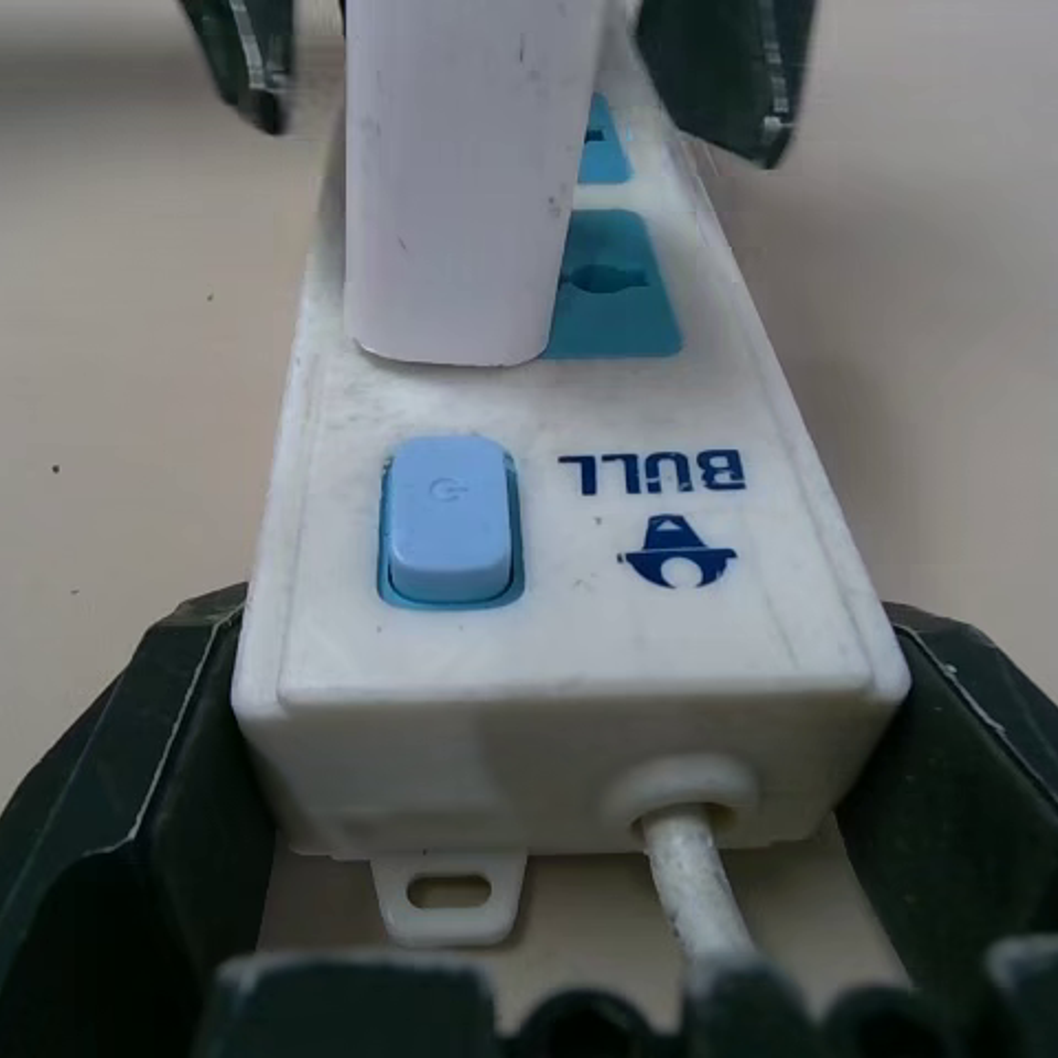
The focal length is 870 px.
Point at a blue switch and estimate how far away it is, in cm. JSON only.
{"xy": [448, 501], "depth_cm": 7.7}
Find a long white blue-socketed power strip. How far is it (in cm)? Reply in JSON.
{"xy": [565, 605], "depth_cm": 7.4}
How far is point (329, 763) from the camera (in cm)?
7.3
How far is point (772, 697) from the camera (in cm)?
6.9
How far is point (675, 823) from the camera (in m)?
0.08
